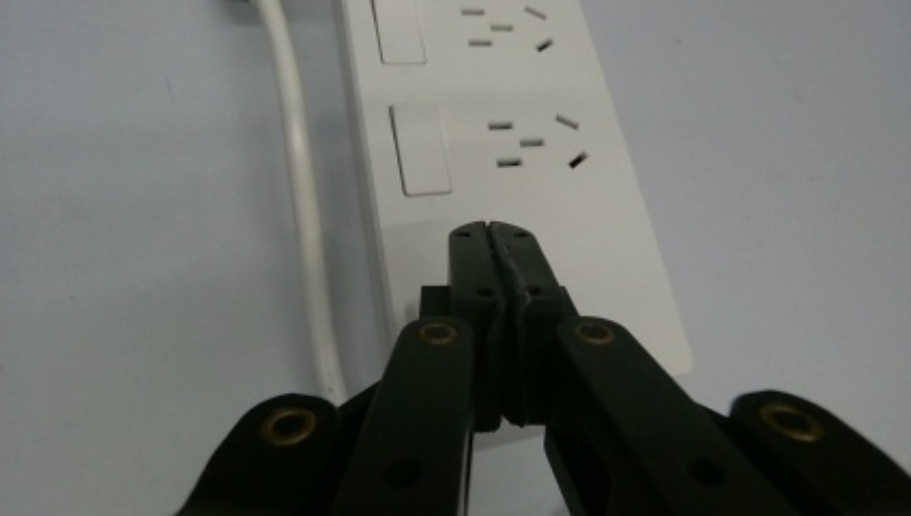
So the gripper opens to 2.9cm. Is the white switch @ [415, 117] narrow enough for it? True or false?
Answer: true
How must the power strip @ [490, 145] translate in the camera frame (left/right, up/down, forward/back) to arrive where the white switch @ [415, 117] is? Measure in cm.
Answer: left: 2.3, up: 0.8, back: 0.3
